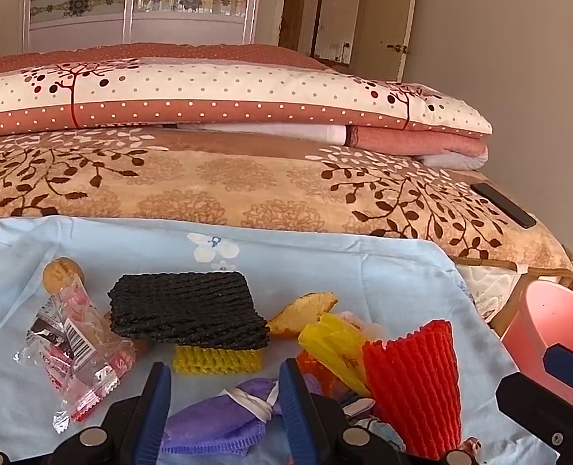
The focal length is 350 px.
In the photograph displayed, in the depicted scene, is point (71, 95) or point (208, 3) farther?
point (208, 3)

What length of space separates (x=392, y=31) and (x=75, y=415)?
3.037m

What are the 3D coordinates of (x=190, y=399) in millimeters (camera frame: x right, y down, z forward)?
(-56, 101, 191)

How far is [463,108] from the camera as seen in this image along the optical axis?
663 millimetres

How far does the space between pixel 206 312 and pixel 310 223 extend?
0.243 m

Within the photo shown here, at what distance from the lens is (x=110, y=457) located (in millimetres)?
61

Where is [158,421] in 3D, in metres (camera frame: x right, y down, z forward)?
(-0.035, 0.054, 0.086)

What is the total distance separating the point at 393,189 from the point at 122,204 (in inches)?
15.21

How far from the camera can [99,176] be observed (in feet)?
1.335

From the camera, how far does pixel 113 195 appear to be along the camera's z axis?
1.258ft

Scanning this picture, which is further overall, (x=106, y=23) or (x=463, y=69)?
(x=106, y=23)

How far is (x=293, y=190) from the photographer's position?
0.465 metres

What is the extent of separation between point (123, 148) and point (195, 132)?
5.59 inches

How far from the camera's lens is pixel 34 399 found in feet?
0.512

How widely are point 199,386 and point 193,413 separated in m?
0.045

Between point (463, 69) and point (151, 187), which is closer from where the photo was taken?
point (151, 187)

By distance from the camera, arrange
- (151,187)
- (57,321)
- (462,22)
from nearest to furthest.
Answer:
(57,321)
(151,187)
(462,22)

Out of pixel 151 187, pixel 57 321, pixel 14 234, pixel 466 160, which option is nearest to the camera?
pixel 57 321

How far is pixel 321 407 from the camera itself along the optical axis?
0.295ft

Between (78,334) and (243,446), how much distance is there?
107 millimetres

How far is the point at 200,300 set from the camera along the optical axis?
228mm

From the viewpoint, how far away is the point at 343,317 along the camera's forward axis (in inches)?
9.33

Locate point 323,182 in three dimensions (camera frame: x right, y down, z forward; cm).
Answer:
(5.3, -7.2, 50.4)
